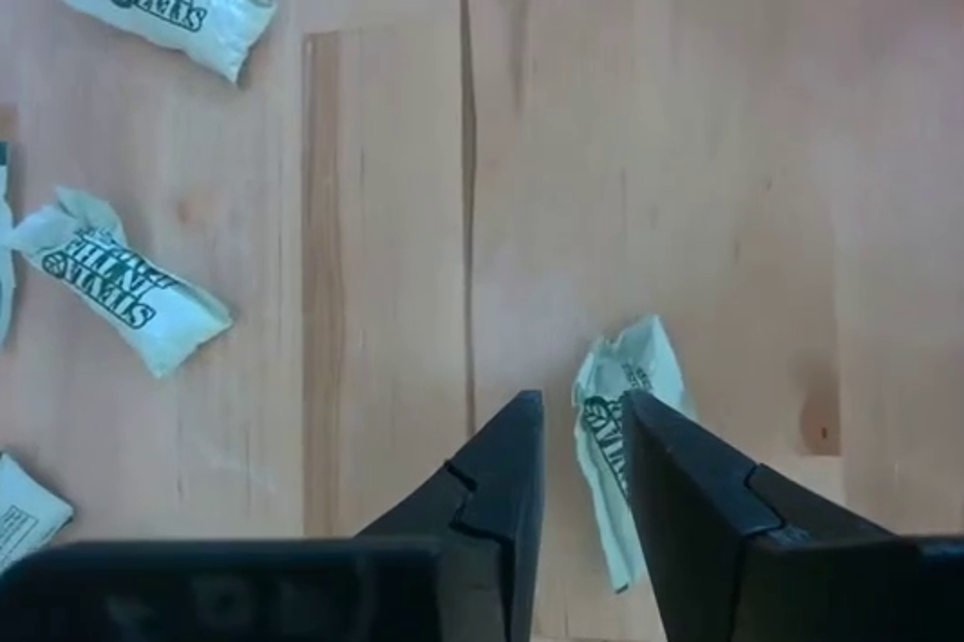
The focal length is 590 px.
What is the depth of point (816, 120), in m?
0.136
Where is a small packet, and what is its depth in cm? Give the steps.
Position in the image: (167, 315)
Edges: (41, 209), (196, 346)
Apparent size = sqrt((196 - 41)^2 + (346 - 209)^2) = 207 px
Physical size: about 5.0 cm
Distance from the camera = focal length * physical size / apparent size = 590 * 5.0 / 207 = 14.3 cm
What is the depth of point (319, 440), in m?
0.149
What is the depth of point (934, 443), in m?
0.130
